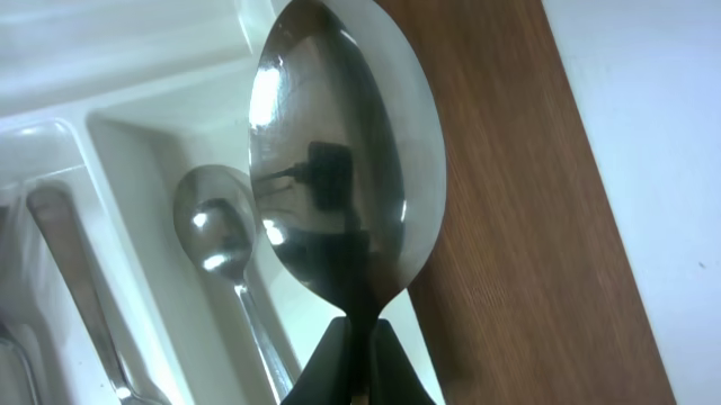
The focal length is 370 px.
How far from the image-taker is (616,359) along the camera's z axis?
0.291 metres

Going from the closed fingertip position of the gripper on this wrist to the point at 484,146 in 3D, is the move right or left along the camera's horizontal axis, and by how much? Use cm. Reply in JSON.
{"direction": "right", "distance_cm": 9.4}

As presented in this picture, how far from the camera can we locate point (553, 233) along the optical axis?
28.1 centimetres

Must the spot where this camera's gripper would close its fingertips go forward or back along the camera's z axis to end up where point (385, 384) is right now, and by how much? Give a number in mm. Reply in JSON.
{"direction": "back", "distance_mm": 34}

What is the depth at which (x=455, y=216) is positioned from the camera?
10.21 inches

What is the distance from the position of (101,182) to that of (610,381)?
0.374 metres

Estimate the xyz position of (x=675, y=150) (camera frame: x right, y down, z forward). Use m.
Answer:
(0.210, -0.034, 0.239)

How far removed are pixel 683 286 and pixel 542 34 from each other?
0.217m

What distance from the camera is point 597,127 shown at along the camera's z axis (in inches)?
11.08

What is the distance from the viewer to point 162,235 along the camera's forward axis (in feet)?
0.652

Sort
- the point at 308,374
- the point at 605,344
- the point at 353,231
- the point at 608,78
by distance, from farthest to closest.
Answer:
the point at 605,344
the point at 608,78
the point at 353,231
the point at 308,374

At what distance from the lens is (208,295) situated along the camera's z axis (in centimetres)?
21.2

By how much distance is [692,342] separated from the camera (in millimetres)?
276

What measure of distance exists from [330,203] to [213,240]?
13.7 cm

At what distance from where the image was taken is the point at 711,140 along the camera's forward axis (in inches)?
8.63

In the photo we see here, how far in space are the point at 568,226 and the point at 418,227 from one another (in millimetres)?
249

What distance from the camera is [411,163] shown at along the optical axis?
0.278 ft

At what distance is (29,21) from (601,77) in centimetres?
36.3

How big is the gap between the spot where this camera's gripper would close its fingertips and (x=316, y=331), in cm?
14.5

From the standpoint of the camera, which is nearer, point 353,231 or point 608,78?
point 353,231

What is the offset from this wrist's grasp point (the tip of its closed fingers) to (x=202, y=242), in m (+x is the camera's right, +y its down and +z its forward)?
(-0.084, -0.012, 0.103)

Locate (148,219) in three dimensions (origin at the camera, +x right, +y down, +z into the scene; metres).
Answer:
(-0.109, 0.010, 0.189)

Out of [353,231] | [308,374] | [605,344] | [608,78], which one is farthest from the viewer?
[605,344]

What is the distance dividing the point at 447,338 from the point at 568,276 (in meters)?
0.111

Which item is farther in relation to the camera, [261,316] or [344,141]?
[261,316]

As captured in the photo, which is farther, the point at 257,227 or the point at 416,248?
the point at 257,227

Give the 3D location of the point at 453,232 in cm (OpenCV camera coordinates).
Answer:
(6.8, 2.2, 25.8)
